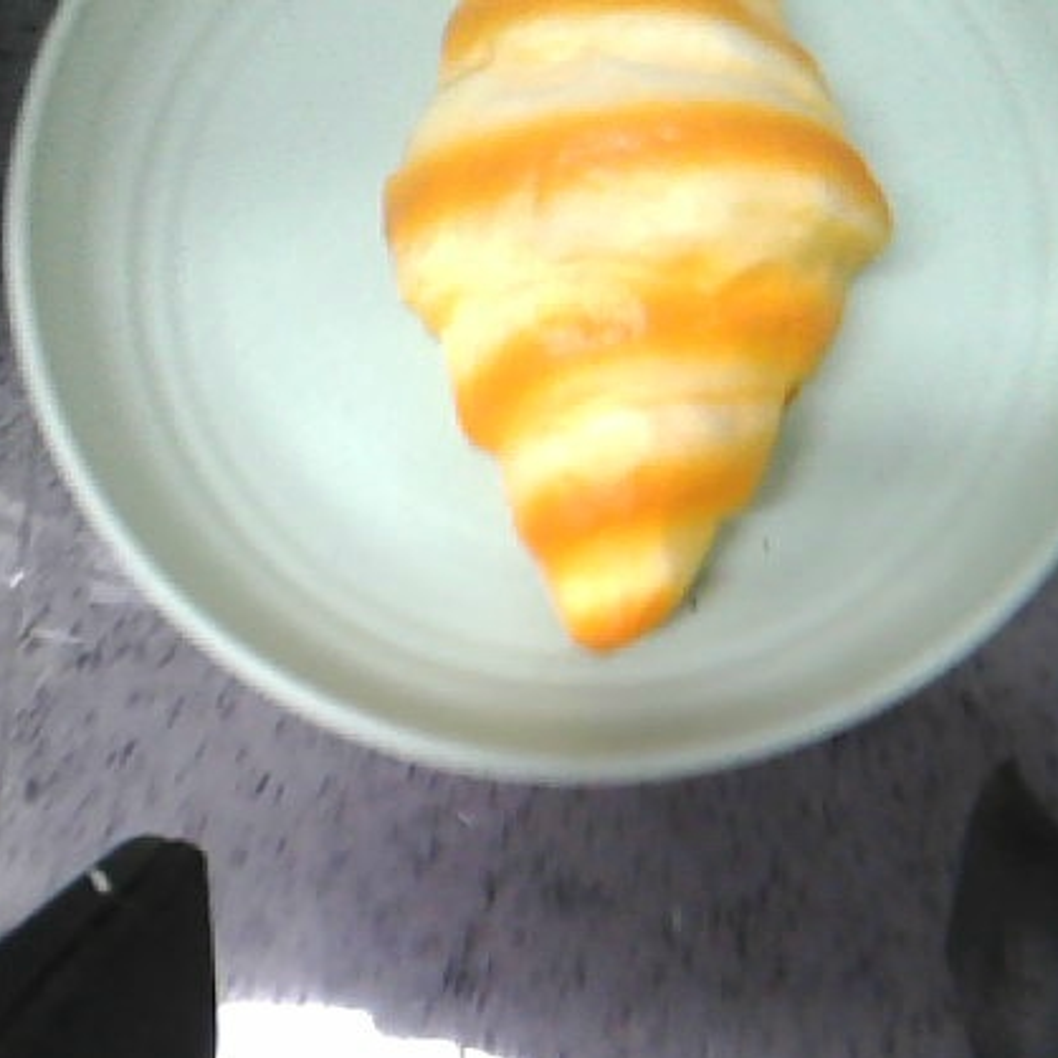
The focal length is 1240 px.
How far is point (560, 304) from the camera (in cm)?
19.3
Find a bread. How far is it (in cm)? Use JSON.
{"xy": [636, 213], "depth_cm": 18.9}
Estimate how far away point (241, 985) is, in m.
0.218
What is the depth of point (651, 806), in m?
0.222
